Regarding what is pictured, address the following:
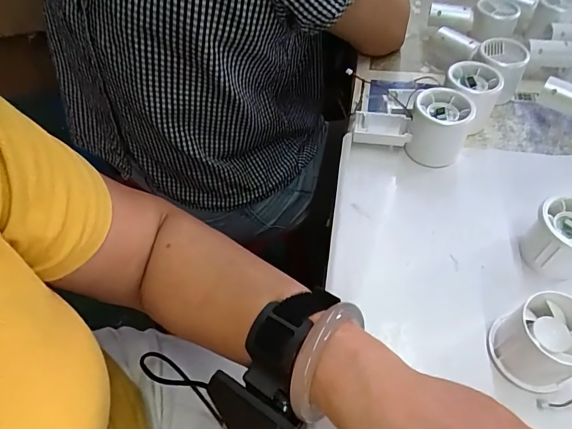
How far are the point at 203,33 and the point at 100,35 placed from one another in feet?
0.359

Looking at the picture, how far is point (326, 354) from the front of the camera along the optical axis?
210 mm

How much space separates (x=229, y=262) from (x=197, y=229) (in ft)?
0.144

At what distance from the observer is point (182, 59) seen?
409 mm

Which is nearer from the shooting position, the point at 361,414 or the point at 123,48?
the point at 361,414

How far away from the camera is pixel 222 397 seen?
0.249m

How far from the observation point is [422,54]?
520 millimetres

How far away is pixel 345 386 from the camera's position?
20.0cm

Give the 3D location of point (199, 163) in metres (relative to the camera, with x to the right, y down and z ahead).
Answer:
(-0.107, -0.064, 0.510)

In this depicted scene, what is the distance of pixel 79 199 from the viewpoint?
0.239 metres

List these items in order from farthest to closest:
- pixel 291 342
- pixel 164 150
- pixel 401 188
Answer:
pixel 164 150
pixel 401 188
pixel 291 342

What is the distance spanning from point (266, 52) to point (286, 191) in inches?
9.22

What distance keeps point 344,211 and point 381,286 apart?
8.0cm

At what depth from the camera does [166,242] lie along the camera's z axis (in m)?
0.293

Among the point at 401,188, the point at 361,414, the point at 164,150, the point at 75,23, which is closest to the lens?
the point at 361,414

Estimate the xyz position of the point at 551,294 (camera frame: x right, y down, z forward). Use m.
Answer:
(0.185, 0.056, 0.262)

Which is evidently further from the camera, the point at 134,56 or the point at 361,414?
the point at 134,56

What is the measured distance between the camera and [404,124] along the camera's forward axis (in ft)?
1.317

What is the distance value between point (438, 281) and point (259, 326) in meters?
0.170

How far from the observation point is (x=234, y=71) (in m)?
0.434

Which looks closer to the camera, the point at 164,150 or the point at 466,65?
the point at 466,65

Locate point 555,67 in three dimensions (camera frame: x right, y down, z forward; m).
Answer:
(0.340, -0.186, 0.474)

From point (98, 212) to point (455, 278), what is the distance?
0.272 metres
